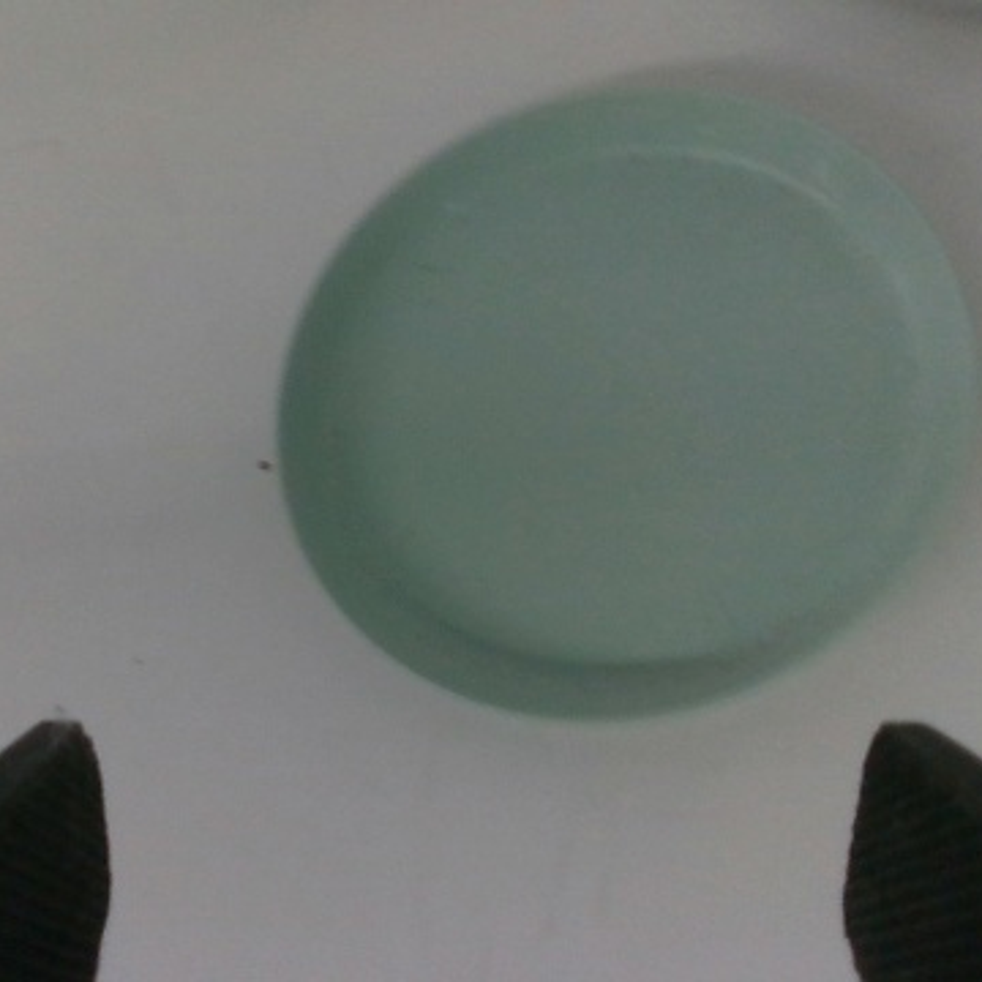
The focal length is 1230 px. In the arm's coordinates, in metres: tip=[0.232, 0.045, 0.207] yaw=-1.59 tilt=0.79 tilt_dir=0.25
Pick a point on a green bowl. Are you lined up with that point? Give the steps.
Green bowl: at (631, 380)
Spot straight below the gripper: (651, 948)
Gap right in the picture ≈ 0.007 m
Gap up in the picture ≈ 0.151 m
Picture right, in the arm's axes = (cos(yaw), sin(yaw)) = (cos(-1.59), sin(-1.59)) = (-0.019, -1.000)
Picture up, in the arm's axes = (-sin(yaw), cos(yaw)) = (1.000, -0.019)
Move = gap right · picture right + gap up · picture up = 0.007 · (-0.019, -1.000) + 0.151 · (1.000, -0.019) = (0.151, -0.010) m
New position = tip + move = (0.232, 0.045) + (0.151, -0.010) = (0.383, 0.035) m
Length of the move = √(0.151² + (-0.010)²) = 0.151 m
Lined up (within 0.02 m)? 0.151 ≥ 0.02, so no
